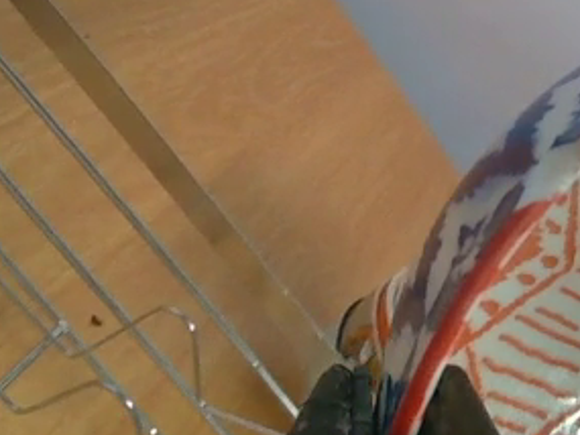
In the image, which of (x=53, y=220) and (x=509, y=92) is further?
(x=509, y=92)

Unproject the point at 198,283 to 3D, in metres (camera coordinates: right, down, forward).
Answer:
(-0.048, 0.035, 0.446)

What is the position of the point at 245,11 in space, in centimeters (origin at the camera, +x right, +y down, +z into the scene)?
(-3.4, -16.0, 61.2)

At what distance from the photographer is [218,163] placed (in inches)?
19.85

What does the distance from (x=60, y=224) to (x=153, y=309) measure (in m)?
0.061

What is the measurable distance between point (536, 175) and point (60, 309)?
324 mm

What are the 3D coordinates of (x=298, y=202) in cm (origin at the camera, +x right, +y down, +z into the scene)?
(0.6, -1.1, 54.8)

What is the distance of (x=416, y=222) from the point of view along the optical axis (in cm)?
66.1

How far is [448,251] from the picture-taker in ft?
0.288

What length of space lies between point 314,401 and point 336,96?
1.935 feet

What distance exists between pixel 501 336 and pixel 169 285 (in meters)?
0.315

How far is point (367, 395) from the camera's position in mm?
86

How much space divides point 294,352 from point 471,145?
38.9 cm

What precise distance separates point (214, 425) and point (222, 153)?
0.579 ft

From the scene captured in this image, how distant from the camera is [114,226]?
0.421 metres

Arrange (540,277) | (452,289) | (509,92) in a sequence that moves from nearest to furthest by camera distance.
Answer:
(452,289)
(540,277)
(509,92)

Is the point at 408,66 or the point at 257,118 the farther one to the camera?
the point at 408,66

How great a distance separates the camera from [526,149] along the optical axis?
0.086 metres

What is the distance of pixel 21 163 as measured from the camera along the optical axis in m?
0.394

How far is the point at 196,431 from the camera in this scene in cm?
40.1

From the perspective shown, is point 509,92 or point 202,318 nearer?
point 202,318

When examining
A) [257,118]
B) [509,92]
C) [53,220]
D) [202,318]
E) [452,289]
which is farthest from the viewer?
[509,92]

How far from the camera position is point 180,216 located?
1.502ft
